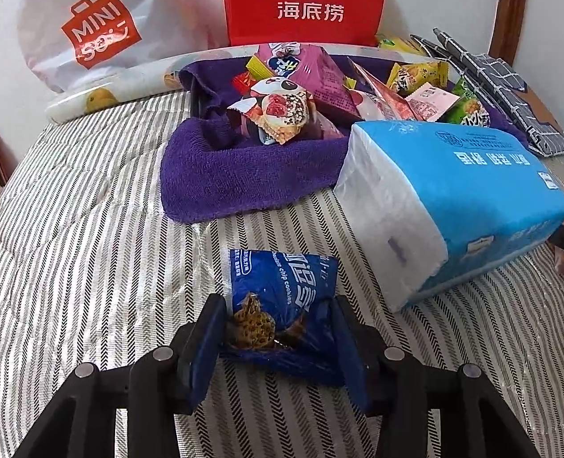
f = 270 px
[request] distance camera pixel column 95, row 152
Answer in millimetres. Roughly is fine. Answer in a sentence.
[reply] It's roughly 212 millimetres from the lens.
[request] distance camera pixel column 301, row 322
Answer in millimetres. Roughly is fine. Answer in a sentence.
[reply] It's roughly 104 millimetres from the lens.
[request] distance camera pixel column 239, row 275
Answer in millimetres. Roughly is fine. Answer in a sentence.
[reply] It's roughly 111 millimetres from the lens.
